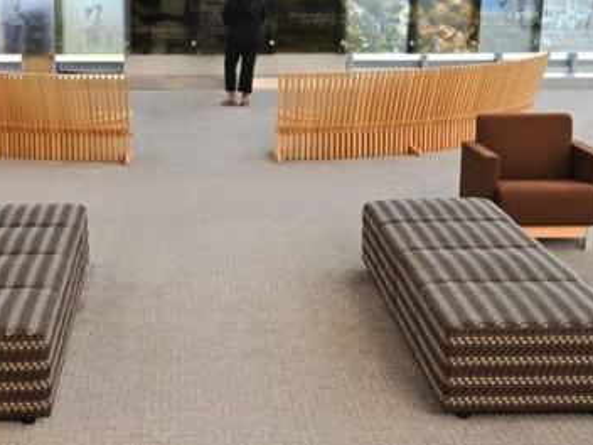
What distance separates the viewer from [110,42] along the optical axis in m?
16.0

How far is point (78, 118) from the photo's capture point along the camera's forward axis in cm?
1012

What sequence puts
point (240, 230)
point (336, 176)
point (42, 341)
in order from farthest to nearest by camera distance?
point (336, 176) > point (240, 230) > point (42, 341)

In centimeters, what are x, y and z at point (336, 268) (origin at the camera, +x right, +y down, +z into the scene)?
(24, 29, 694)

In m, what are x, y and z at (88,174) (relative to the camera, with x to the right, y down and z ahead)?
(-1.87, -0.43, 9.66)

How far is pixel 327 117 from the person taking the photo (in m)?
10.5

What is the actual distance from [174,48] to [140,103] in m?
1.88

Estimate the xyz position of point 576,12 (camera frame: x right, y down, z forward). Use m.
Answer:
(4.08, -3.08, 16.72)

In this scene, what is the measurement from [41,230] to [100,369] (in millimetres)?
1120

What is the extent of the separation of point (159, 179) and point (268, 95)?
550 cm

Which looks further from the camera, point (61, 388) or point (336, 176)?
point (336, 176)

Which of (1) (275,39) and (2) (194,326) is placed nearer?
(2) (194,326)

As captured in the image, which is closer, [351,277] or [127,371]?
[127,371]

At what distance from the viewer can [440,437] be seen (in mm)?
4590

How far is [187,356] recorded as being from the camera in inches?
212

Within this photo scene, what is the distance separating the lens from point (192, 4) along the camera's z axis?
15.6 metres

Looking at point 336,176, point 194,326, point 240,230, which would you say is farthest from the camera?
point 336,176

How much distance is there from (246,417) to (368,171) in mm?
5567

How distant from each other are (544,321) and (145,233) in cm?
362

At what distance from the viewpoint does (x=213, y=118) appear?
12.9 m

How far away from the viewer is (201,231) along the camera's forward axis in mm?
7777

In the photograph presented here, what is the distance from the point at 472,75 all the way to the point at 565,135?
3.21 metres

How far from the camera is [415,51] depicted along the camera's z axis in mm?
16334
